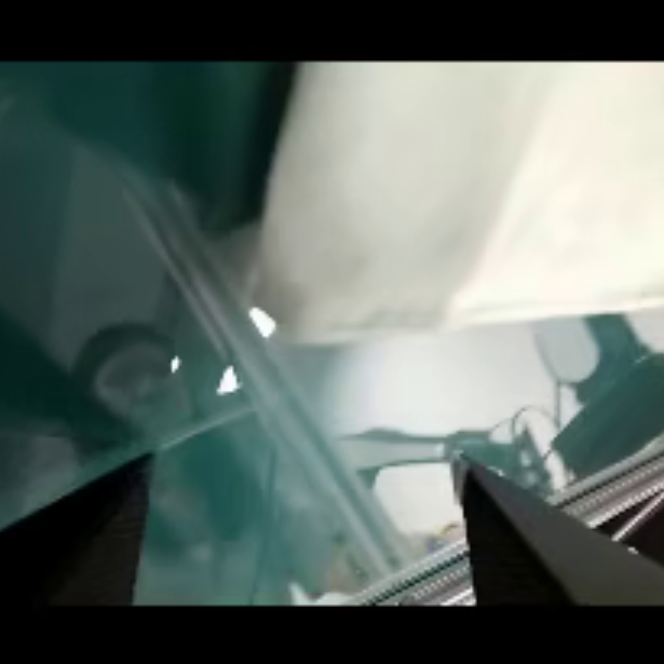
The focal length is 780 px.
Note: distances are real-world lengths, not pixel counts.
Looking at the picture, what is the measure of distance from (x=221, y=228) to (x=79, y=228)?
0.105 feet

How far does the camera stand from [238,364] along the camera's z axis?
0.661 feet

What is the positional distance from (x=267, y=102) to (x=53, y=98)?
0.044 meters

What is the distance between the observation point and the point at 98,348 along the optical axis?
17.2 cm

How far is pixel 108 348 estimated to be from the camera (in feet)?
0.570

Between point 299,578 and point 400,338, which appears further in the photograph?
point 299,578

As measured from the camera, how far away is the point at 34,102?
0.132 meters

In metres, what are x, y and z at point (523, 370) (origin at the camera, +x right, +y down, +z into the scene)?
(0.074, 0.015, 0.304)

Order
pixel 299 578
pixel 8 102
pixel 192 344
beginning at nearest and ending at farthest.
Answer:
pixel 8 102 → pixel 192 344 → pixel 299 578

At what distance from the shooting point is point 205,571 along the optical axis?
0.952ft

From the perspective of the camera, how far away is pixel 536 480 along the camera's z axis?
445 mm

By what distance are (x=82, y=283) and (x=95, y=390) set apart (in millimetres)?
32

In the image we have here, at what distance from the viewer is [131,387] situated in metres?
0.186

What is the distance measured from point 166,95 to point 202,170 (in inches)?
0.79

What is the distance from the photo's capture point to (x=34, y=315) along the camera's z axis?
0.157 metres

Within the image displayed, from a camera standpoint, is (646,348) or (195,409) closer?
(195,409)

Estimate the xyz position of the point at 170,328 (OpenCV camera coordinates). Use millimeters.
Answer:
(-38, -1, 180)

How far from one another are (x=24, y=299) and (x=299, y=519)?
0.173m

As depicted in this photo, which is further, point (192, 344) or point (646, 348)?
point (646, 348)

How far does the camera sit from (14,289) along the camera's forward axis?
152 mm

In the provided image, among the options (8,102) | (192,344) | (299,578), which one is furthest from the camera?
(299,578)

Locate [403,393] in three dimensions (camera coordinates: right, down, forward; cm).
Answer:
(2.4, 2.1, 26.3)

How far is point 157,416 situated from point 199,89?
87 millimetres
